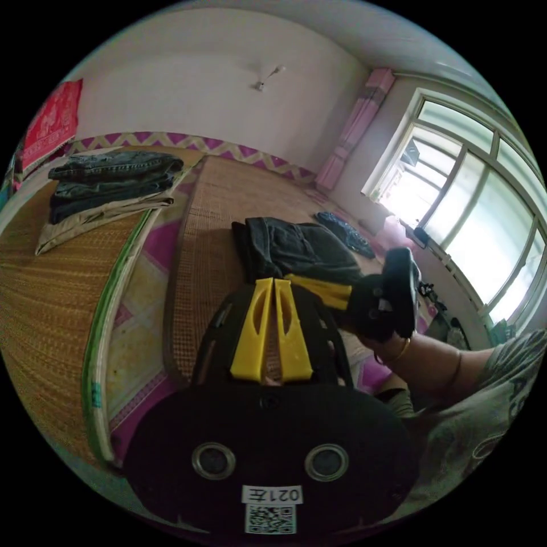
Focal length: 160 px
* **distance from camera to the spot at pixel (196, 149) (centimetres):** 138.6
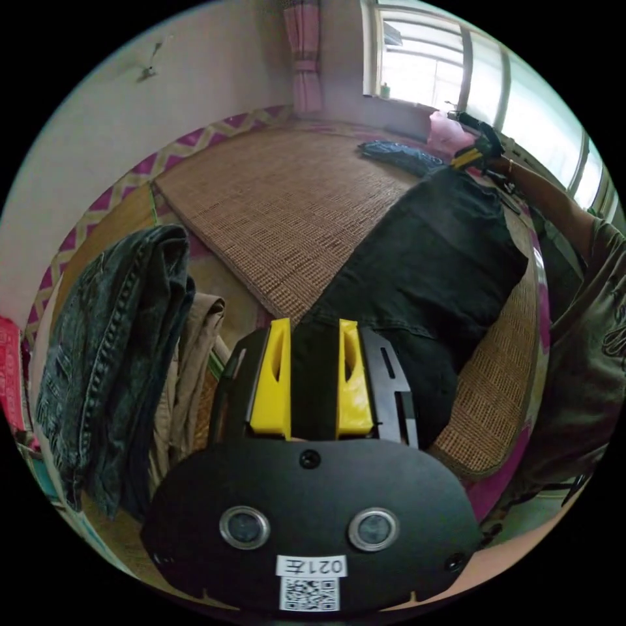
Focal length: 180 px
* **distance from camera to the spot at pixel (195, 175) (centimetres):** 62.0
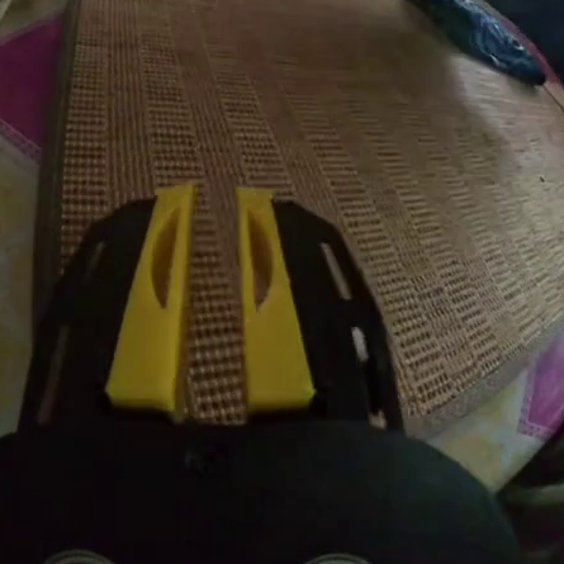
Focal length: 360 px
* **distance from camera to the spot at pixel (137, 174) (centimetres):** 24.1
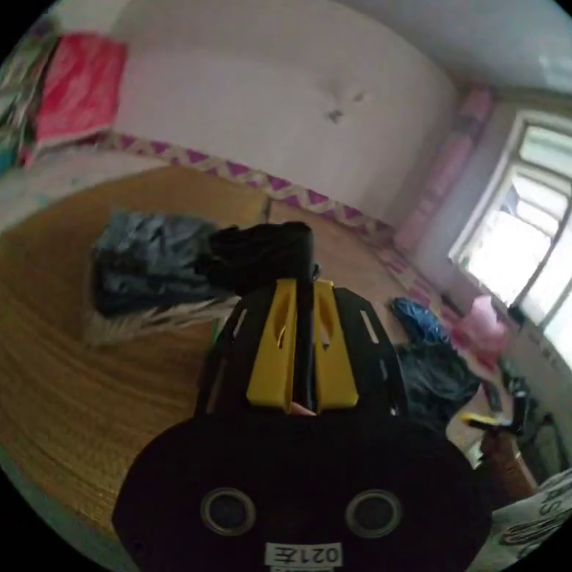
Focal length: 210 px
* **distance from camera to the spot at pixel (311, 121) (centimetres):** 155.5
